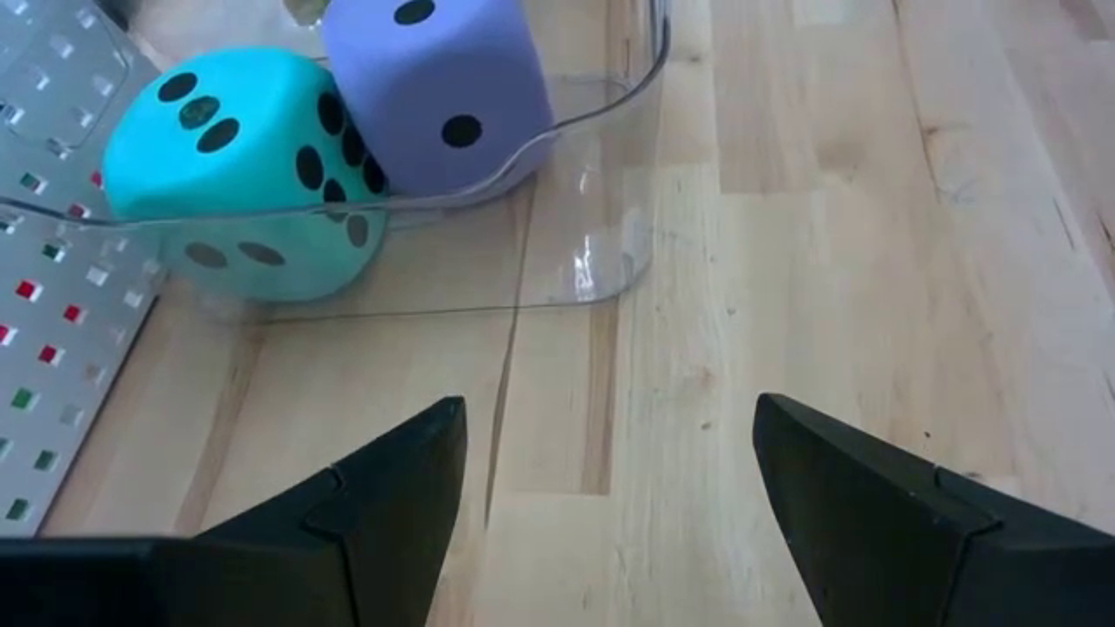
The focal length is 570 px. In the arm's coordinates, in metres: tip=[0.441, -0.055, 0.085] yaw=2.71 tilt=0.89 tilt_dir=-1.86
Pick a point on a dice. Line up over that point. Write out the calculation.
Dice: at (244, 166)
Going straight down, the gripper lands at: (642, 517)
Gap right in the picture ≈ -0.128 m
Gap up in the picture ≈ 0.108 m
Picture right, in the arm's axes = (cos(yaw), sin(yaw)) = (cos(2.71), sin(2.71)) = (-0.908, 0.418)
Picture up, in the arm's axes = (-sin(yaw), cos(yaw)) = (-0.418, -0.908)
Move = gap right * picture right + gap up * picture up = -0.128 * (-0.908, 0.418) + 0.108 * (-0.418, -0.908) = (0.071, -0.152) m
Target = tip + move = (0.441, -0.055) + (0.071, -0.152) = (0.512, -0.207) m
Distance to move = sqrt(0.071^2 + (-0.152)^2) = 0.168 m
Lined up before moving (within 0.02 m)? 0.168 >= 0.02, so no
